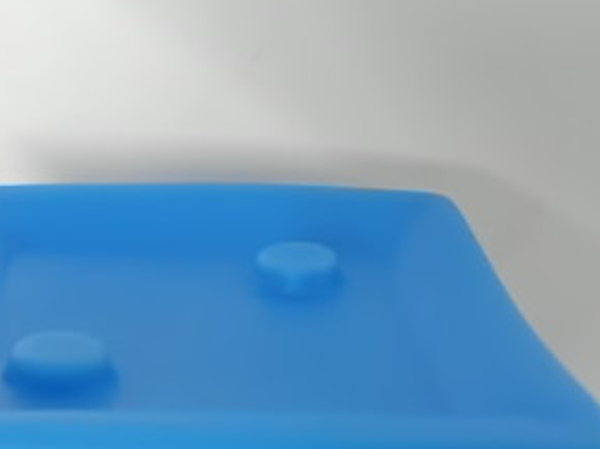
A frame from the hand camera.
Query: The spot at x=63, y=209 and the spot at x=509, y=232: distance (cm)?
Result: 6.2 cm
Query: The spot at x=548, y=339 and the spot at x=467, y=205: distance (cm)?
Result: 2.2 cm
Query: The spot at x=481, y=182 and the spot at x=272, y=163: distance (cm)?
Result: 2.7 cm
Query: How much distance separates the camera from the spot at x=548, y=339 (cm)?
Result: 14.5 cm
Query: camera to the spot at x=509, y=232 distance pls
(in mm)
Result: 140 mm
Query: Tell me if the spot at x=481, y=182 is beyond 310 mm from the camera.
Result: no
